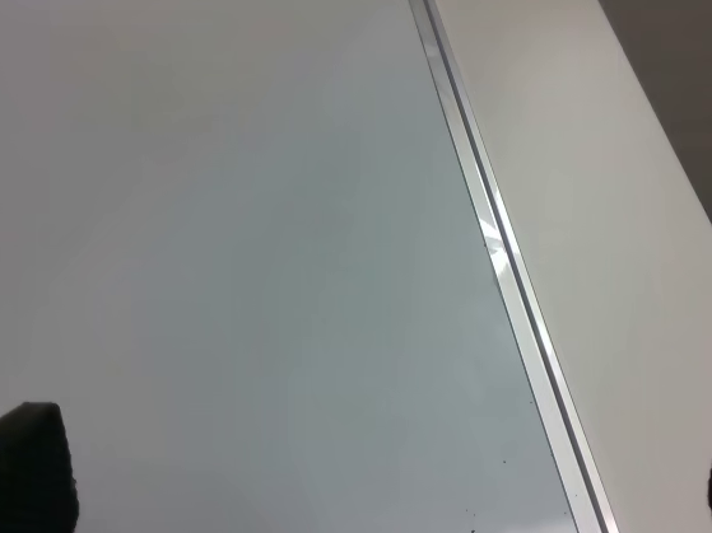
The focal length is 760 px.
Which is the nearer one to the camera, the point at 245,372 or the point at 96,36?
the point at 245,372

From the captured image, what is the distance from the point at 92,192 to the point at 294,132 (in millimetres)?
129

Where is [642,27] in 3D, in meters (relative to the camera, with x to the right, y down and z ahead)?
(0.327, -0.272, 0.880)

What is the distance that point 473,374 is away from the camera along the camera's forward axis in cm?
39.5

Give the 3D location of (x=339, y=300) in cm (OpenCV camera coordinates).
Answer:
(-0.9, 1.9, 42.1)

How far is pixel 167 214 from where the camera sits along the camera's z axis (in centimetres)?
45.6

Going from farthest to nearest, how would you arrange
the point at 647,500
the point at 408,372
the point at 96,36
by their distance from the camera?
1. the point at 96,36
2. the point at 408,372
3. the point at 647,500

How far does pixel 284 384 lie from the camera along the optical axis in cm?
39.1

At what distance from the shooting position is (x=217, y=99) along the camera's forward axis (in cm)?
51.5

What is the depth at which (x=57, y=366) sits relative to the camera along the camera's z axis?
0.398 m

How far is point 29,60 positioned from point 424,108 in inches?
10.76

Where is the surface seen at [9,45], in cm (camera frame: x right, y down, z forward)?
(-24.2, -15.5, 55.1)

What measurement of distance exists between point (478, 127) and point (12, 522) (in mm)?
435

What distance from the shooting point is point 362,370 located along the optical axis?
1.298 ft

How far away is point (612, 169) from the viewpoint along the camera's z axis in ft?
1.568

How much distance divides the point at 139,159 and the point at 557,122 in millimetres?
268

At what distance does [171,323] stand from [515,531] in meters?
0.203

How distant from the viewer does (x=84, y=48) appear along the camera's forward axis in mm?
546

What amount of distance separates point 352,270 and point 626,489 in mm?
181

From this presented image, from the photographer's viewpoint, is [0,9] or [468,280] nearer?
[468,280]

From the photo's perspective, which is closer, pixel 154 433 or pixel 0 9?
pixel 154 433

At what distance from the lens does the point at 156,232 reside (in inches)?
17.66

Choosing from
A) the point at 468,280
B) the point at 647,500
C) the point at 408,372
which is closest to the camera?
the point at 647,500
